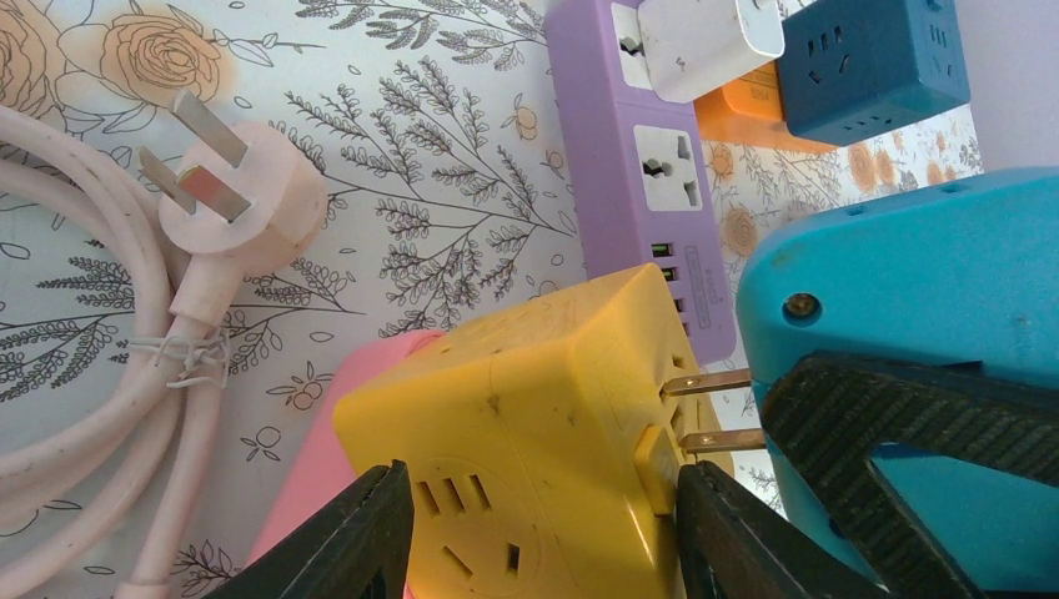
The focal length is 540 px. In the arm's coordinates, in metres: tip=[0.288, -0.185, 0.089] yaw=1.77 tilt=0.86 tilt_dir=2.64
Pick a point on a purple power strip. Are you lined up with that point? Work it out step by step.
Purple power strip: at (605, 106)
Where the gripper would land if lowered straight down: (542, 493)
Offset right in the picture ≈ 0.073 m
Offset up in the picture ≈ 0.125 m
Picture right, in the arm's axes = (cos(yaw), sin(yaw)) = (cos(1.77), sin(1.77)) = (-0.198, 0.980)
Picture up, in the arm's axes = (-sin(yaw), cos(yaw)) = (-0.980, -0.198)
Move = offset right × picture right + offset up × picture up = 0.073 × (-0.198, 0.980) + 0.125 × (-0.980, -0.198) = (-0.137, 0.047) m
Goal = tip + move = (0.288, -0.185) + (-0.137, 0.047) = (0.151, -0.138) m
Distance to move = √((-0.137)² + 0.047²) = 0.145 m
Lined up (within 0.02 m)? 0.145 ≥ 0.02, so no
